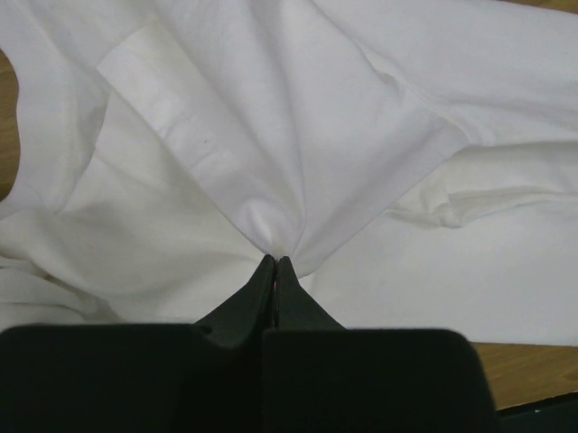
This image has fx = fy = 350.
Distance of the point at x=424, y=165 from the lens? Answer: The camera is 24cm from the point at x=424, y=165.
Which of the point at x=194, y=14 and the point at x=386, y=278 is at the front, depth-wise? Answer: Looks like the point at x=194, y=14.
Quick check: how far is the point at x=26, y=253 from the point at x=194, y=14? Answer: The distance is about 17cm.
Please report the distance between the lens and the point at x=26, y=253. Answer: Depth: 20cm.
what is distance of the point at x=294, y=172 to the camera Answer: The depth is 20cm.
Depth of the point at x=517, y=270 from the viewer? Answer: Estimated at 28cm.
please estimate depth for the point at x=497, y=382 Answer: Depth: 30cm.
